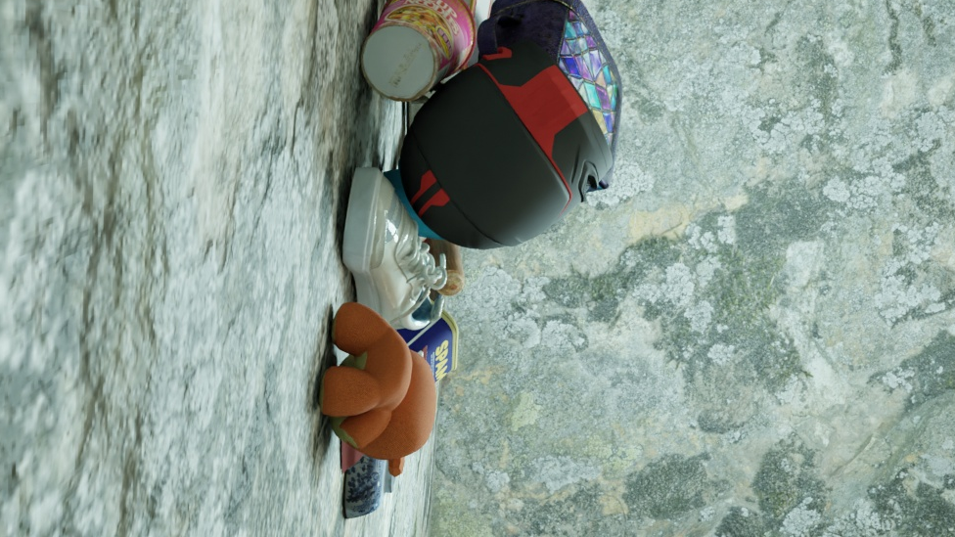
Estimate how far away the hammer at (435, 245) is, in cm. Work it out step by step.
Edges: (413, 100), (454, 296)
True size parallel to the image plane ≈ 24.7 cm
Size in pixels = √((454 - 413)² + (296 - 100)²) = 200 px
Focal length ≈ 900 px
Depth = focal length × true size / size in pixels = 900 × 24.7 / 200 = 111.2 cm
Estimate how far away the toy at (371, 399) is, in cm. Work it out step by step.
Edges: (346, 302), (396, 475)
True size parallel to the image plane ≈ 15.4 cm
Size in pixels = √((396 - 346)² + (475 - 302)²) = 180 px
Depth = focal length × true size / size in pixels = 900 × 15.4 / 180 = 77.0 cm
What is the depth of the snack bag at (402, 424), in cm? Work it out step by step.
Edges: (428, 359), (343, 470)
True size parallel to the image plane ≈ 14.2 cm
Size in pixels = √((428 - 343)² + (470 - 359)²) = 140 px
Depth = focal length × true size / size in pixels = 900 × 14.2 / 140 = 91.3 cm
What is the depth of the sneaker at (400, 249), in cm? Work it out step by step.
Edges: (350, 188), (440, 316)
True size parallel to the image plane ≈ 14.4 cm
Size in pixels = √((440 - 350)² + (316 - 188)²) = 156 px
Depth = focal length × true size / size in pixels = 900 × 14.4 / 156 = 83.1 cm
